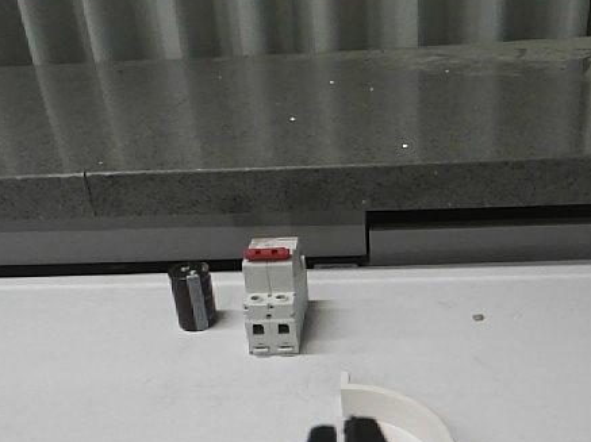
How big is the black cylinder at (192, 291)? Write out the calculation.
Actual size ≈ 5.1 cm
Edges: (186, 263), (201, 329)
Size in the image = √((201 - 186)² + (329 - 263)²) = 68 px
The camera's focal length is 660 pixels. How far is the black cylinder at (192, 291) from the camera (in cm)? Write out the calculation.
Distance = focal length × actual size / size in the image = 660 × 5.1 / 68 = 49.5 cm
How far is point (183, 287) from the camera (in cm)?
48.9
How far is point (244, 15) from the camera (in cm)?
106.8
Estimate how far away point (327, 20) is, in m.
1.07
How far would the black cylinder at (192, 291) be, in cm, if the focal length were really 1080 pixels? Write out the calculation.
Distance = focal length × actual size / size in the image = 1080 × 5.1 / 68 = 81.0 cm
